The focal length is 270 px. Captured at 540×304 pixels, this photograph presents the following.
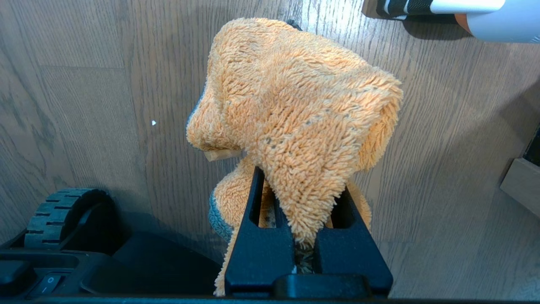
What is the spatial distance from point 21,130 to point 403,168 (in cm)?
63.2

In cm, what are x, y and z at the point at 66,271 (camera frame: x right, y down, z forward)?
(-23.2, 13.6, 30.8)

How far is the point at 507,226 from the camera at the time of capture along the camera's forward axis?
1.643 ft

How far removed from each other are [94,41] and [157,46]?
90mm

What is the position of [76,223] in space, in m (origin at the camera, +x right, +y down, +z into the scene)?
(-0.281, 0.103, 0.392)

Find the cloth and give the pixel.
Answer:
(295, 109)

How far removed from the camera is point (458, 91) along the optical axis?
0.397 m

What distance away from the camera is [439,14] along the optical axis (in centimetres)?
28.0

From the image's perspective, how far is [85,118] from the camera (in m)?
0.426

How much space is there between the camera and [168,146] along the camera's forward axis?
44.2 centimetres

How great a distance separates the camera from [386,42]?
0.370 m

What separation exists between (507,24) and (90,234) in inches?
22.18

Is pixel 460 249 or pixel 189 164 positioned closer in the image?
pixel 189 164

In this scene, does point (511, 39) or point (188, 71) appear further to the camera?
point (188, 71)

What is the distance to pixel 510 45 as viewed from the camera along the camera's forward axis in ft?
1.212

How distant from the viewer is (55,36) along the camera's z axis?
37.6cm

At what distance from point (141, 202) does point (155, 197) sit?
3.0cm
